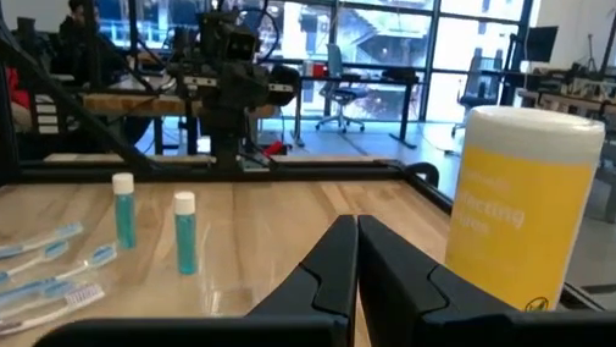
How far apart are the spot at pixel 187,166 and the spot at pixel 608,193 in real space, point to point, in m? 3.51
What's the distance from my viewpoint to the spot at pixel 286,22, in m? 4.57
depth check: the spot at pixel 608,193 beyond the spot at pixel 526,62? No.
Camera-to-spot at pixel 17,203 range, in m? 0.60
Which of these two is further from the camera: the spot at pixel 187,166, the spot at pixel 609,213? spot at pixel 609,213
Estimate the distance from the camera to the spot at pixel 223,32. Give it in m. 0.59
